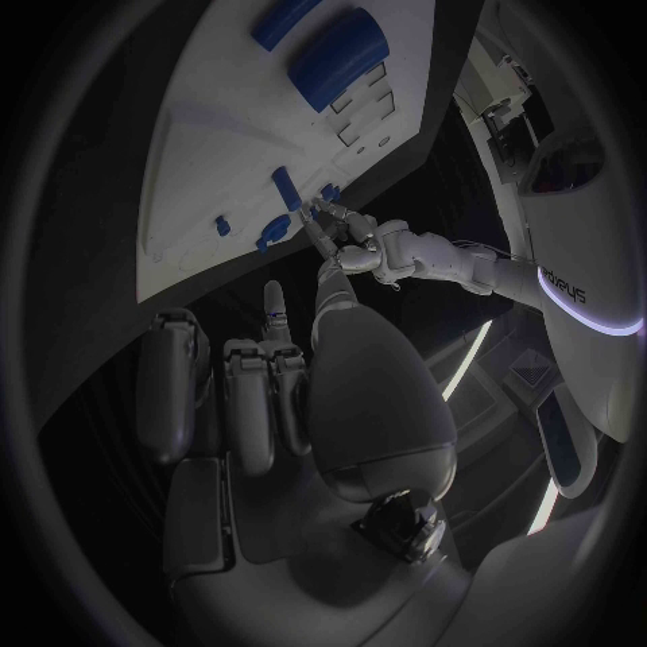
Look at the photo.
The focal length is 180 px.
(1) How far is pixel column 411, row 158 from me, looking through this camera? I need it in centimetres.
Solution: 43.0
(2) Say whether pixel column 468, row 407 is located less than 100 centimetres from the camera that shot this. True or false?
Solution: false
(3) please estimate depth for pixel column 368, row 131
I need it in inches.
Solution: 7.4
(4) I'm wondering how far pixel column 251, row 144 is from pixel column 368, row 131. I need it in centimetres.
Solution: 17.5
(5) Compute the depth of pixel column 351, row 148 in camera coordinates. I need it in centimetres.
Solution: 21.6
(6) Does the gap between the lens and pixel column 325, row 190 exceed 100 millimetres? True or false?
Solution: true
